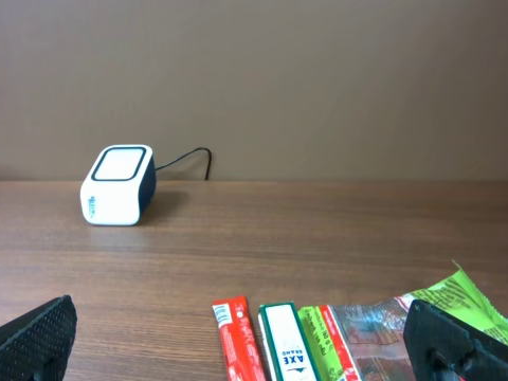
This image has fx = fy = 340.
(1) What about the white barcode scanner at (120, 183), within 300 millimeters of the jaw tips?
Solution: No
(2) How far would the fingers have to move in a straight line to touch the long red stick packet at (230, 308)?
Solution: About 259 millimeters
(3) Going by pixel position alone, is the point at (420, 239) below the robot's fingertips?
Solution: No
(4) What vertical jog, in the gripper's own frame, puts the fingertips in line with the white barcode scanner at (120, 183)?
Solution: Down: 126 millimeters
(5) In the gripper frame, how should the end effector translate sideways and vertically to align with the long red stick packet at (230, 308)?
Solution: Left: 11 millimeters and down: 177 millimeters
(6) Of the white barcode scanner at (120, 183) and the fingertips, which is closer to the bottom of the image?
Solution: The fingertips
